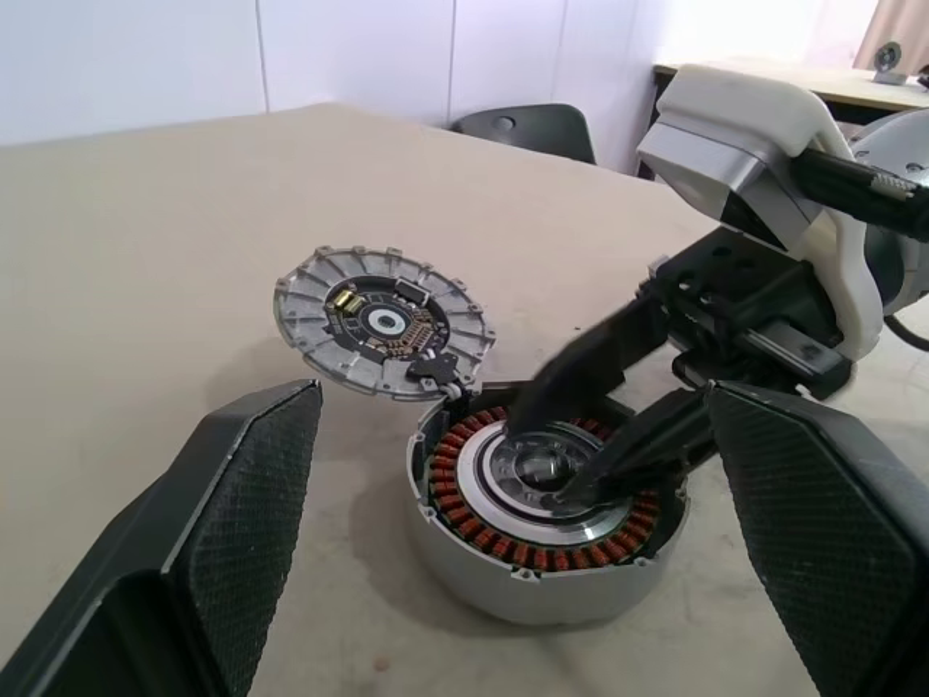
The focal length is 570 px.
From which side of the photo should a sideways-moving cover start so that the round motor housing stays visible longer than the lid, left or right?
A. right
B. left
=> B
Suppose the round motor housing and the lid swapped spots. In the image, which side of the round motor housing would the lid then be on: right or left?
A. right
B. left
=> A
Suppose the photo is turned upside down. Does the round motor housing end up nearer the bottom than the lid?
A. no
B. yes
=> A
